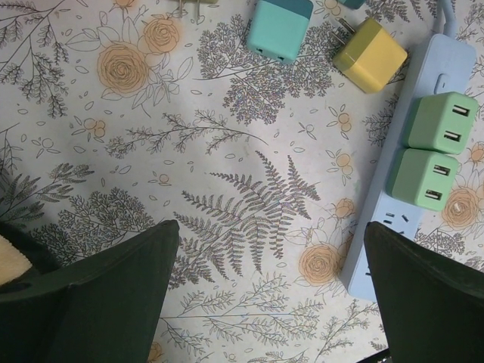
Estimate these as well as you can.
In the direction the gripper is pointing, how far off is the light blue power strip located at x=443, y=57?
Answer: Around 16.5 centimetres to go.
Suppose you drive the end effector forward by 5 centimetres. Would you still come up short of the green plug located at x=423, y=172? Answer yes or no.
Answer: yes
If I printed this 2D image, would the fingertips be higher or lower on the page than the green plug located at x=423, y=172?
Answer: The fingertips are lower in the 2D image.
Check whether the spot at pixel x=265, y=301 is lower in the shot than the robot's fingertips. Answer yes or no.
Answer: Yes.
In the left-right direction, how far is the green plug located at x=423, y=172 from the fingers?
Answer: 10.4 centimetres right.
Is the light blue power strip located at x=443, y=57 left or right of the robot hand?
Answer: The answer is right.
